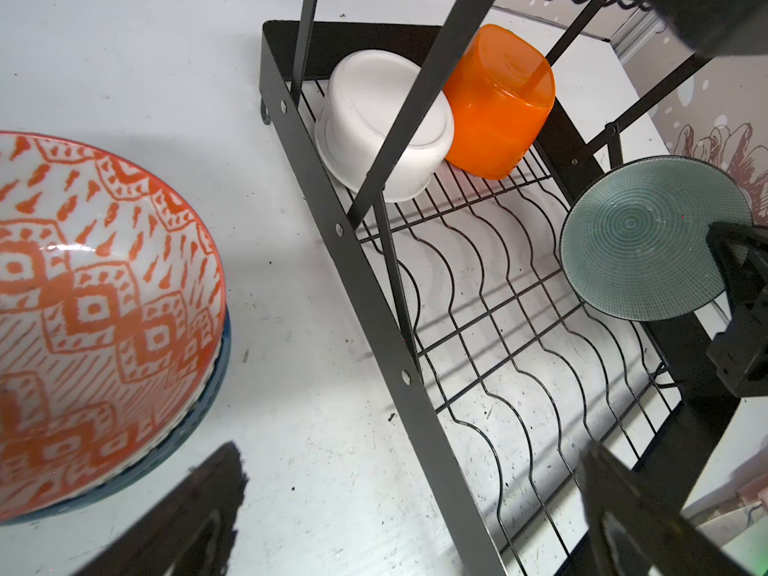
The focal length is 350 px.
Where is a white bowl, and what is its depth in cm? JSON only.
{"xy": [374, 76], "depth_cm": 26.1}
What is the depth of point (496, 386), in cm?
28.6
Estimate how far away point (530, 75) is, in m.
0.302
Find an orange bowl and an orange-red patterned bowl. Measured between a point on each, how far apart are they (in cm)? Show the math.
Orange bowl: at (501, 83), depth ≈ 28.1 cm
Orange-red patterned bowl: at (70, 277), depth ≈ 15.3 cm
Offset in the image plane ≈ 26.3 cm
Depth offset = 28.1 − 15.3 = 12.8 cm
Distance = √(offset in the image plane² + depth offset²) = √(26.3² + 12.8²) = 29.2 cm
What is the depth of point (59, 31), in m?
0.260
